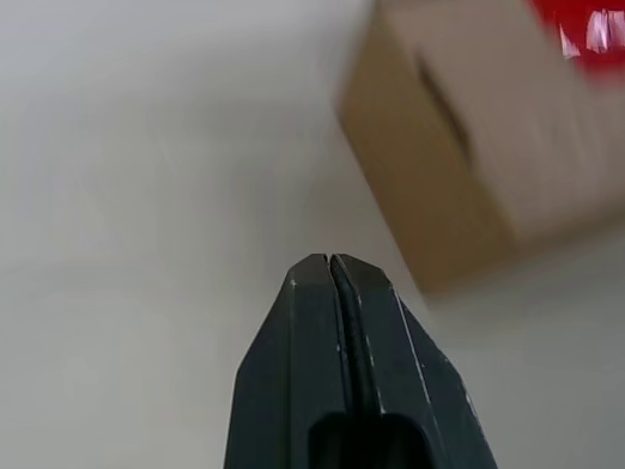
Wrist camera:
The camera is separated from the box at pixel (510, 126) by fourteen centimetres.
Measured from the camera, the spot at (281, 305) is seven centimetres away.
Measured from the camera, the spot at (539, 199) sits behind the spot at (358, 384) by seven centimetres.
Out of the spot at (425, 284) and the spot at (576, 150), closest to the camera is the spot at (576, 150).
Taking depth into account, the spot at (281, 305) and the box at pixel (510, 126) are ten centimetres apart.
The spot at (435, 7) lies at roughly sixteen centimetres from the camera.
The spot at (492, 61) lies at roughly fifteen centimetres from the camera.
The direct distance between the spot at (492, 61) and the spot at (576, 150) works out to four centimetres.
